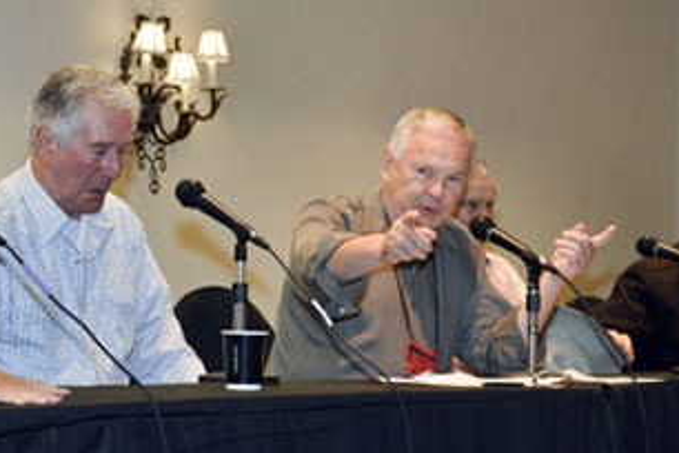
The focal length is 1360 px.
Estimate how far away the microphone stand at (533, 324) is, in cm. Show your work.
Edge pixels: (532, 266), (535, 383)
Actual size across the line of sight ≈ 24.6 cm
Size in pixels = sqrt((535 - 532)^2 + (383 - 266)^2) = 117 px
Depth = focal length * actual size / size in pixels = 1360 * 24.6 / 117 = 285.9 cm
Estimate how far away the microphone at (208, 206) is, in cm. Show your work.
Edge pixels: (174, 189), (270, 244)
Actual size across the line of sight ≈ 19.9 cm
Size in pixels = sqrt((270 - 174)^2 + (244 - 189)^2) = 111 px
Depth = focal length * actual size / size in pixels = 1360 * 19.9 / 111 = 243.8 cm
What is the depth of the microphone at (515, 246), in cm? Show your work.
Edge pixels: (471, 219), (541, 272)
Actual size across the line of sight ≈ 18.5 cm
Size in pixels = sqrt((541 - 471)^2 + (272 - 219)^2) = 88 px
Depth = focal length * actual size / size in pixels = 1360 * 18.5 / 88 = 285.9 cm
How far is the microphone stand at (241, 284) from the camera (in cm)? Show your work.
Edge pixels: (242, 240), (239, 329)
Actual size across the line of sight ≈ 16.0 cm
Size in pixels = sqrt((242 - 239)^2 + (329 - 240)^2) = 89 px
Depth = focal length * actual size / size in pixels = 1360 * 16.0 / 89 = 244.5 cm
